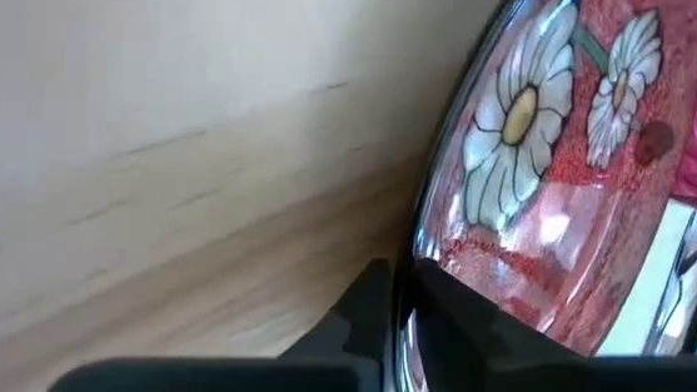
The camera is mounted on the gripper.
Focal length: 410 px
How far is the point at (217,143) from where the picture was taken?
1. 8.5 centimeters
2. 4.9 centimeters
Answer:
1
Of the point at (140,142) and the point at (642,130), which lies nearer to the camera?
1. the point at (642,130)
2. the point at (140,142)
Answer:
2
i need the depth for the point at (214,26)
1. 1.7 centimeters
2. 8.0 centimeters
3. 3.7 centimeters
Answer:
2
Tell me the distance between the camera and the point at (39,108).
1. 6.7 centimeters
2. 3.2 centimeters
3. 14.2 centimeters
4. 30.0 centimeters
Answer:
1
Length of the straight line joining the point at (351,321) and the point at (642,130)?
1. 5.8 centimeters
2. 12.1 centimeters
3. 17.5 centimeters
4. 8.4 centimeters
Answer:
3
